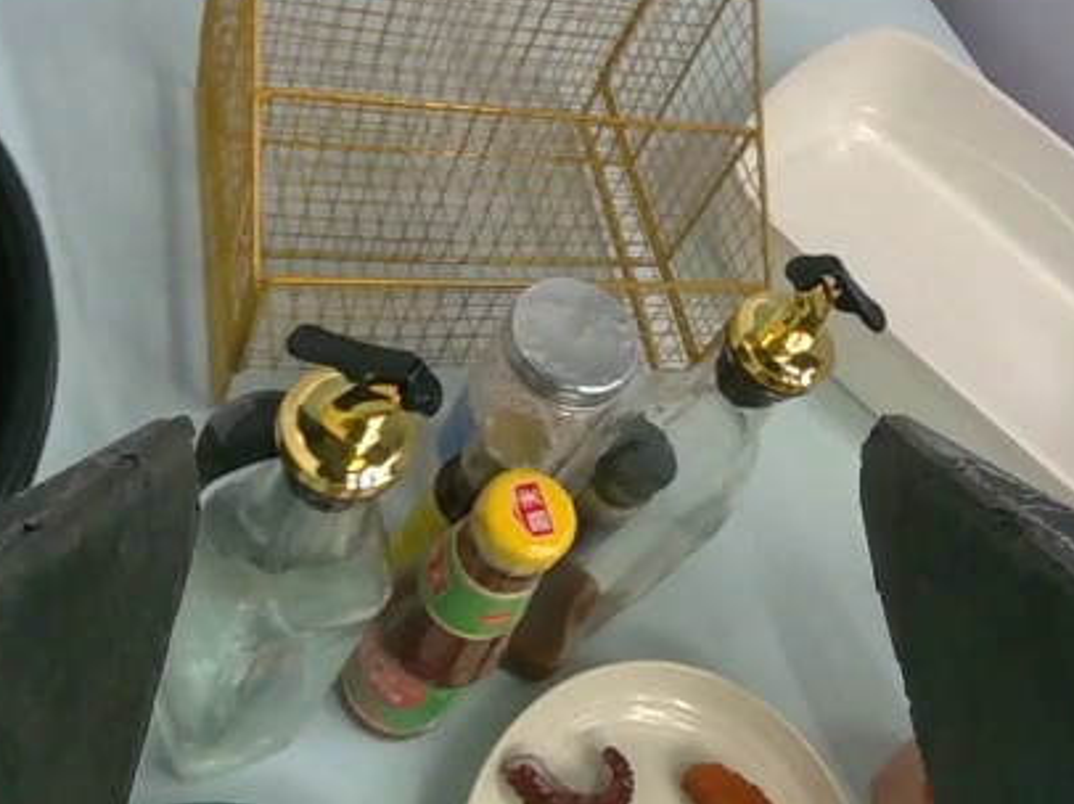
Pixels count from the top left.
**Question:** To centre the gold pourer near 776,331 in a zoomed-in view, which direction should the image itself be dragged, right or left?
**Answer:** Left

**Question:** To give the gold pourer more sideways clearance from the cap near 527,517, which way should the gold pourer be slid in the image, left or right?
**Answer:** Right

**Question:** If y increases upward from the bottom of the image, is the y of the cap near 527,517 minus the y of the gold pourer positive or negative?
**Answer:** Negative

